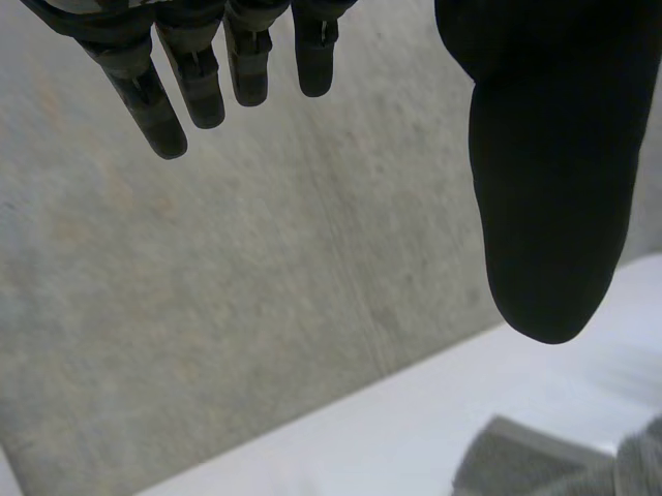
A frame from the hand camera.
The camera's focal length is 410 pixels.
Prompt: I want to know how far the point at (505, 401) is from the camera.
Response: 55.0 centimetres

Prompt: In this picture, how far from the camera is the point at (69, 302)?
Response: 58.7 centimetres

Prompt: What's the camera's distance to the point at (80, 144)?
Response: 57.9 centimetres

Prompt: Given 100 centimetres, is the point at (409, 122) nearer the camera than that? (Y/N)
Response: Y

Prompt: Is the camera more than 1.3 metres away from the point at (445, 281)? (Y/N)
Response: N

